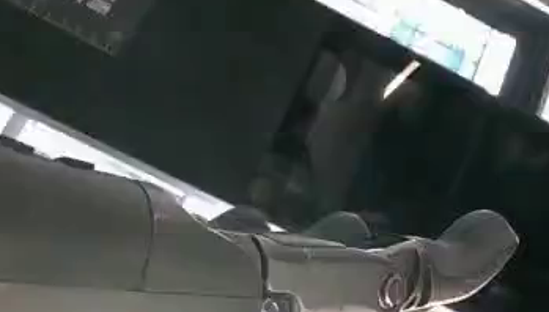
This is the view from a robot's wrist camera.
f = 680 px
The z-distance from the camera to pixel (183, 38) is 0.434 metres.
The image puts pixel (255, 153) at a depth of 0.431 metres.
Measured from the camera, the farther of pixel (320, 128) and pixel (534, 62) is pixel (534, 62).
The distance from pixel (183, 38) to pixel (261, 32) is 0.050 metres.
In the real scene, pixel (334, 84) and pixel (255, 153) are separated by 0.069 metres, point to point.
